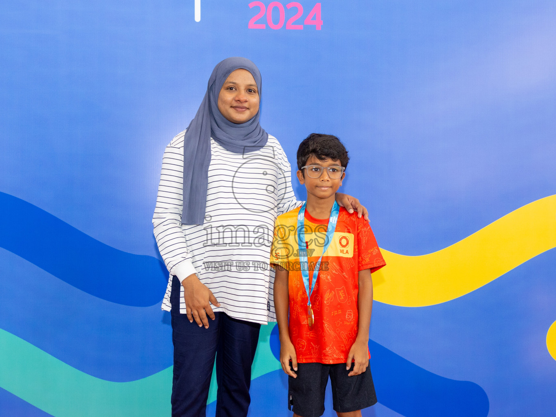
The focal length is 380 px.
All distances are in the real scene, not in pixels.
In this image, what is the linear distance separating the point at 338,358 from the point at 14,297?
58.3 inches

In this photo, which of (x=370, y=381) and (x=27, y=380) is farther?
(x=27, y=380)

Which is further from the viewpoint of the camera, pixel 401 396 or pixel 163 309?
pixel 401 396

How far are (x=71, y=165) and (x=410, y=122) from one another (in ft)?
5.27

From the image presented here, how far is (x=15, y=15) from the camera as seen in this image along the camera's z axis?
1698 mm

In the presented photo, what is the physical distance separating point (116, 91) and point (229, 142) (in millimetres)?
761

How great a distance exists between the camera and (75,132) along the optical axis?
1.73m

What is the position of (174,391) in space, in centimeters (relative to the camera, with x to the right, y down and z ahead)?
(-35, 63, 130)

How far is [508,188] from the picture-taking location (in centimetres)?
191

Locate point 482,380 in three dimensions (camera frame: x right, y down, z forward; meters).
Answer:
(0.99, 0.83, 1.89)

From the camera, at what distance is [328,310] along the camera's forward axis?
50.5 inches

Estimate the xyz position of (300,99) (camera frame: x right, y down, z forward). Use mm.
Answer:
(107, -520, 1824)

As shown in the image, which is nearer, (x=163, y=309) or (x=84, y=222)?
(x=163, y=309)

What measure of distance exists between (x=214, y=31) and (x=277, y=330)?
143 centimetres

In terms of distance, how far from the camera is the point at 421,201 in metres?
1.87

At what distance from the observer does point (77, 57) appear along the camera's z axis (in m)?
1.73

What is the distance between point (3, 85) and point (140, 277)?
1076 millimetres

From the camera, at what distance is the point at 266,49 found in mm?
1793

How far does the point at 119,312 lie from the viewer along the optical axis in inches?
69.3

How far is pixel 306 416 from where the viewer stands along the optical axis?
4.22ft

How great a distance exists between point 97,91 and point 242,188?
947 mm
